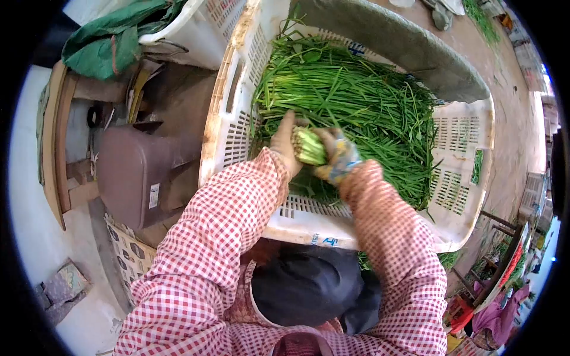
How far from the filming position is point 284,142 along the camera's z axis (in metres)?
0.319

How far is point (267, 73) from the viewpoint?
411 mm

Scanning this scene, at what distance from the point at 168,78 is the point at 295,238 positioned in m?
0.777

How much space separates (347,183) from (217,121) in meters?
0.242

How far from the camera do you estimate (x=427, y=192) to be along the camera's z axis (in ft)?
1.637

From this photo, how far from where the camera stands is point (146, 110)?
623 mm

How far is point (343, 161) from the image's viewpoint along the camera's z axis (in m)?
0.324

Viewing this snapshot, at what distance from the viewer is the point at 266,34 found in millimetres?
333

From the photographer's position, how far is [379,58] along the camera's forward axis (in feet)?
1.292

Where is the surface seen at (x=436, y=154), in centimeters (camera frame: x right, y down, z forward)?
(54.6, -7.1, 49.3)

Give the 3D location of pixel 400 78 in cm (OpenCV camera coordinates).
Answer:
(36.4, -30.6, 44.3)

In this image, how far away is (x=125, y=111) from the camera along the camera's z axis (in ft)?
1.564

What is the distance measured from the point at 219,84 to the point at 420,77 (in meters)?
0.553

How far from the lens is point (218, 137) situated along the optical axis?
10.63 inches

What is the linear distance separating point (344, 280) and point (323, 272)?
0.033 m

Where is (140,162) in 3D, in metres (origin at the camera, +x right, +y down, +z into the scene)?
(-0.357, -0.028, 0.336)
